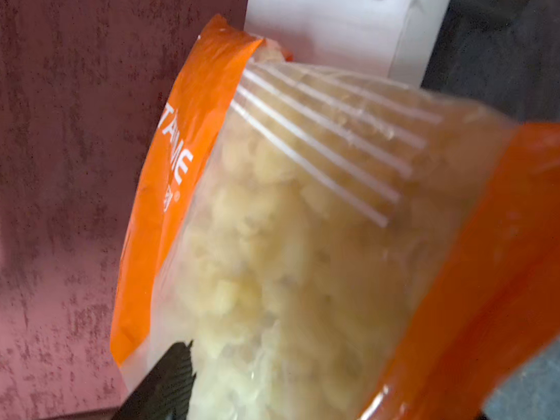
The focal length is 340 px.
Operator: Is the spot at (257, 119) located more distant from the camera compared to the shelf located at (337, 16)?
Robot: nope
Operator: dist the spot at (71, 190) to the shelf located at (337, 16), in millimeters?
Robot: roughly 416 mm
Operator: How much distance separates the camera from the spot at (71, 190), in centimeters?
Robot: roughly 44 cm
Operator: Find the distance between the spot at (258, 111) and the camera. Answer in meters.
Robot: roughly 0.12 m
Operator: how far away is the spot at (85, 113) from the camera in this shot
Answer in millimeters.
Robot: roughly 393 mm
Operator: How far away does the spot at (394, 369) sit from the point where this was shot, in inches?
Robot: roughly 3 in
